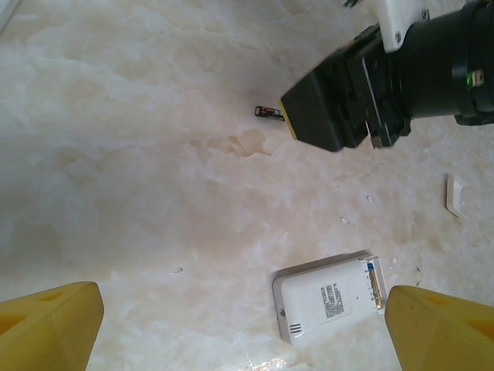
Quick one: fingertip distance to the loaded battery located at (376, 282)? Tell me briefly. 24.4 cm, roughly.
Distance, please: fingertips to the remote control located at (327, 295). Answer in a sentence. I'd put it at 18.9 cm.
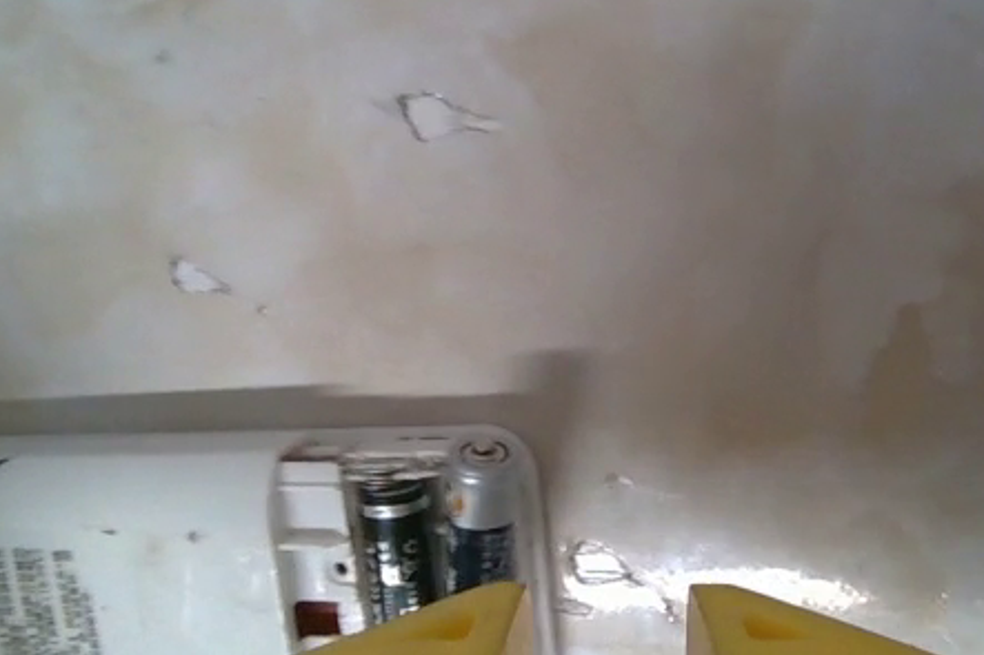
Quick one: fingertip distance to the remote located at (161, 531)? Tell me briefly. 8.0 cm, roughly.
